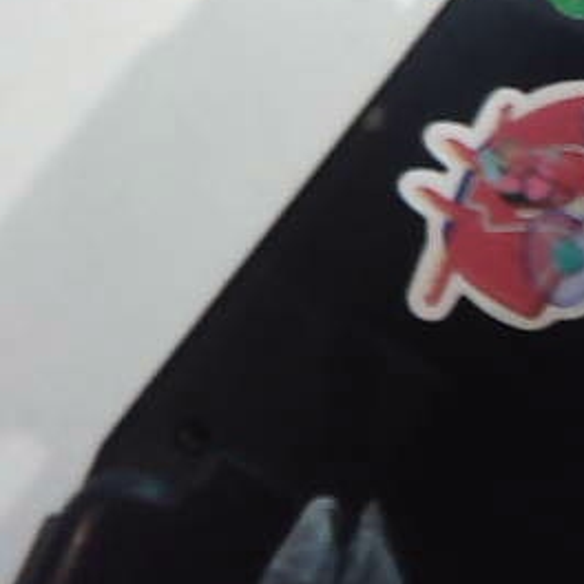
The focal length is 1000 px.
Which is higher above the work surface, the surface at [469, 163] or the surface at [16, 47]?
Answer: the surface at [469, 163]
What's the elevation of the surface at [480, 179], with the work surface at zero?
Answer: 1.0 inches
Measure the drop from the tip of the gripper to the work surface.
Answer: 2.2 inches
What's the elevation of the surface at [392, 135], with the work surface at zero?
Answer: 1.0 inches
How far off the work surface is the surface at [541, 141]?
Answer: 1.1 inches
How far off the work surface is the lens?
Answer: 6.2 inches
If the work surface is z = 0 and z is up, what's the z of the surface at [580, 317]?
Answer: 1.1 inches
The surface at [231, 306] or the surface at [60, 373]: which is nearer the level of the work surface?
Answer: the surface at [60, 373]
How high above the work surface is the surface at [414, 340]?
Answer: 1.1 inches
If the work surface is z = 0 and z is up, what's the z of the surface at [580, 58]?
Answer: 1.1 inches
